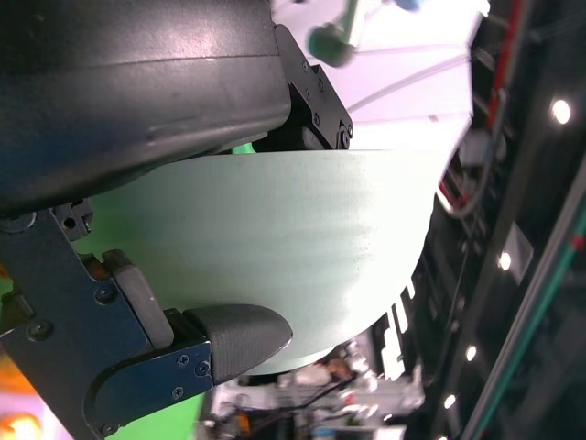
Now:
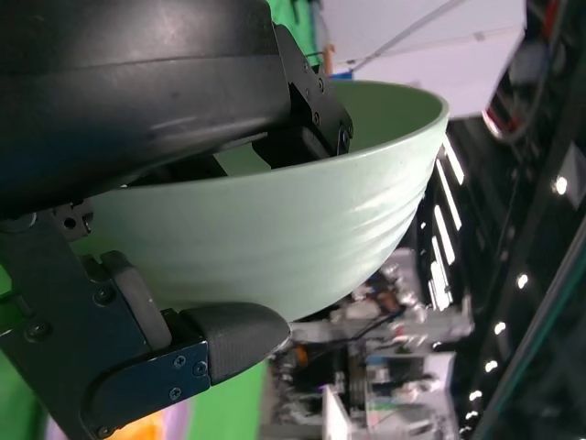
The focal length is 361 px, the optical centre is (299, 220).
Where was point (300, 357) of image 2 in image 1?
[242, 427]
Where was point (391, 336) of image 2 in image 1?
[340, 406]
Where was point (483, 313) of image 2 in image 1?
[434, 384]
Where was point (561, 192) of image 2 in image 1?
[505, 267]
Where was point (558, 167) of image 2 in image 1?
[502, 243]
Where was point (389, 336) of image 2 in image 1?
[339, 406]
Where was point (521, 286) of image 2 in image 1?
[470, 359]
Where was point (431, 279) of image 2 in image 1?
[384, 347]
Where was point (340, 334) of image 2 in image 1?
[287, 401]
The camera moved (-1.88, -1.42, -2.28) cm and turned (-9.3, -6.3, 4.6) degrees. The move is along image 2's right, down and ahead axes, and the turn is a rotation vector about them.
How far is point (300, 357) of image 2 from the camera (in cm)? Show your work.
Match in image 1: (242, 427)
Lens distortion: small
Corrected for the turn = (242, 427) rotated by (9.3, 6.3, -4.6) degrees = (298, 356)
Parallax in x = 298 - 300 = -2 px, too small to triangulate
Depth by eye ≈ 290.3 cm
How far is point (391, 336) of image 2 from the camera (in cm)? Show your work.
Match in image 1: (340, 406)
Lens distortion: small
Corrected for the turn = (340, 406) rotated by (9.3, 6.3, -4.6) degrees = (389, 335)
Parallax in x = 389 - 391 = -2 px, too small to triangulate
Depth by eye ≈ 268.5 cm
